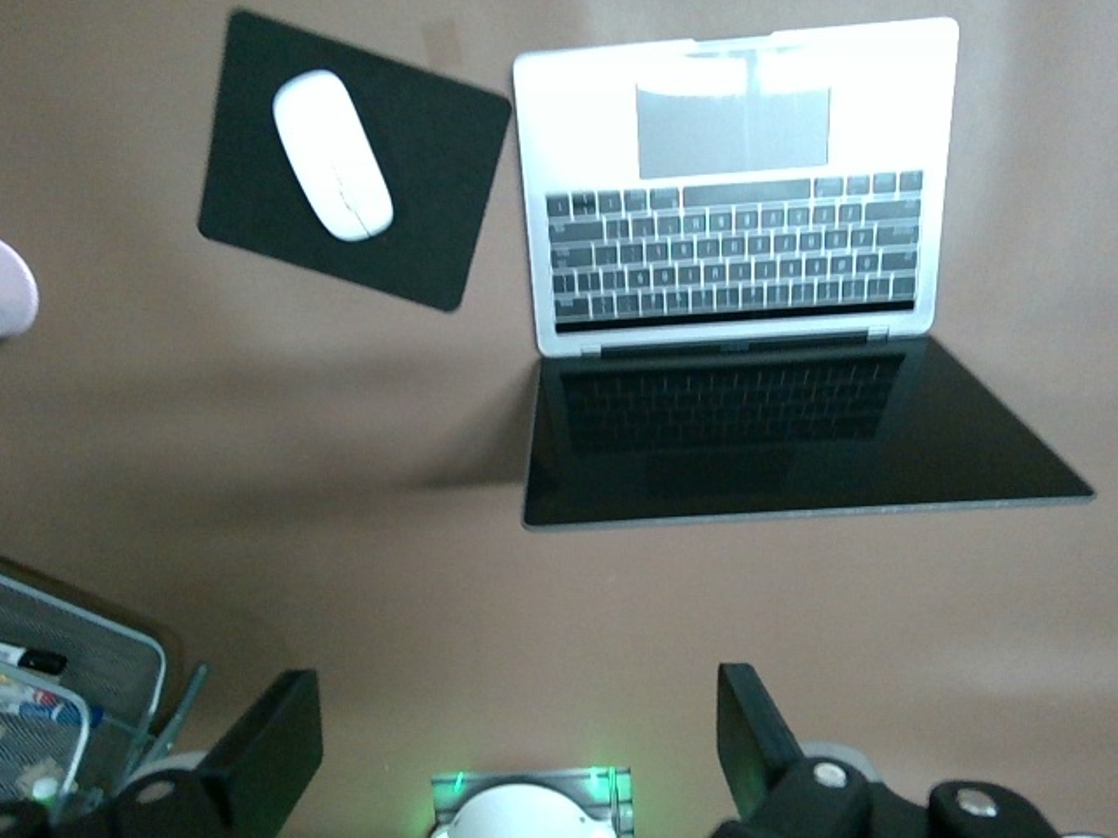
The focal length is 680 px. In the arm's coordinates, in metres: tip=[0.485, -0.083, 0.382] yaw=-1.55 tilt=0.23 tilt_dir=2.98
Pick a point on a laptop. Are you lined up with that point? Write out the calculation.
Laptop: pixel (736, 196)
Where the gripper would land: (571, 354)
Error right in the image ≈ 0.120 m
Error up in the image ≈ 0.116 m
Image right, in the arm's axes = (cos(yaw), sin(yaw)) = (cos(-1.55), sin(-1.55)) = (0.021, -1.000)
Image up, in the arm's axes = (-sin(yaw), cos(yaw)) = (1.000, 0.021)
Move = error right × image right + error up × image up = 0.120 × (0.021, -1.000) + 0.116 × (1.000, 0.021) = (0.119, -0.118) m
New position = tip + move = (0.485, -0.083) + (0.119, -0.118) = (0.604, -0.201) m
Length of the move = √(0.119² + (-0.118)²) = 0.168 m
Lined up (within 0.02 m)? 0.168 ≥ 0.02, so no
